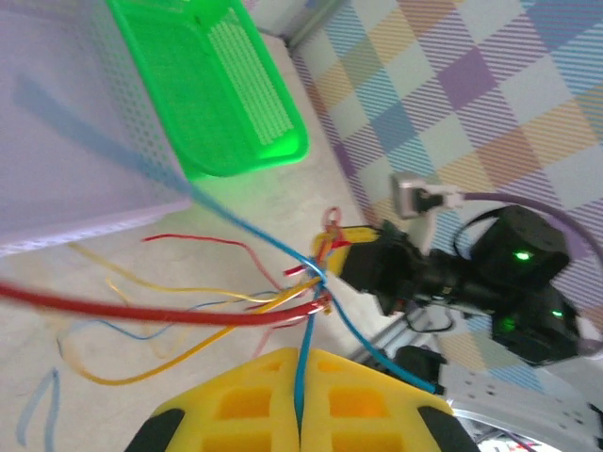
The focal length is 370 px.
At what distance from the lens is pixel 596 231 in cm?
63.4

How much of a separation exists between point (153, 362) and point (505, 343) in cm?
38.4

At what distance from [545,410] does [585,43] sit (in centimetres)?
57.3

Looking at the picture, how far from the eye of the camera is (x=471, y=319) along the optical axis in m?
0.796

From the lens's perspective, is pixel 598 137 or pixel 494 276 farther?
pixel 598 137

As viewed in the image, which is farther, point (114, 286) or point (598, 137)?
point (598, 137)

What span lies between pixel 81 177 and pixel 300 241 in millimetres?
356

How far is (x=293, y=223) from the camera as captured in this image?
26.36 inches

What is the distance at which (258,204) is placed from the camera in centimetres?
62.9

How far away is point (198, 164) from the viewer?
1.479 feet

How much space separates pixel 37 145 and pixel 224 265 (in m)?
0.271

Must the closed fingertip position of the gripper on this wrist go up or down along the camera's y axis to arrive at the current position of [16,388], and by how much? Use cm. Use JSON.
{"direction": "down", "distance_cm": 11.2}

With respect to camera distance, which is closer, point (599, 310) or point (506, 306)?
point (506, 306)

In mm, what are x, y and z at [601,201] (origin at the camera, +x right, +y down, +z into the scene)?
(520, -43, 623)

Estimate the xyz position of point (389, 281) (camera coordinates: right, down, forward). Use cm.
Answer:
(9.2, 5.3, 36.5)

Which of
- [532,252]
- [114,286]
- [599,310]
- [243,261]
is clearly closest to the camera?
[532,252]

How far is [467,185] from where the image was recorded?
2.484 ft

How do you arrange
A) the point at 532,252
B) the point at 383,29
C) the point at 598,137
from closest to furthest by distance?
the point at 532,252, the point at 598,137, the point at 383,29

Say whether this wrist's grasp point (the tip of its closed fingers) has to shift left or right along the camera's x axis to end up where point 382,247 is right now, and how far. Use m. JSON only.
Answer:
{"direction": "right", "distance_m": 0.083}

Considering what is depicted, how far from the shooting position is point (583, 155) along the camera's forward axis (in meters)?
0.627

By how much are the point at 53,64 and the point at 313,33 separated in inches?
24.84

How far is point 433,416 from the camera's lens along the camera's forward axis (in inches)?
2.38

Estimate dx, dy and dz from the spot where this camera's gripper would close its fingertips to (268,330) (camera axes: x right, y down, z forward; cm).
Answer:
(-4.1, 11.6, 45.2)

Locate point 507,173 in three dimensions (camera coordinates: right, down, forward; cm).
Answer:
(40.6, -10.3, 70.6)

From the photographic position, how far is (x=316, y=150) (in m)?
0.811

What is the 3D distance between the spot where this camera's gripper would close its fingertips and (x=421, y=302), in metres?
0.317

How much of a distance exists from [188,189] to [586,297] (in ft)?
2.322
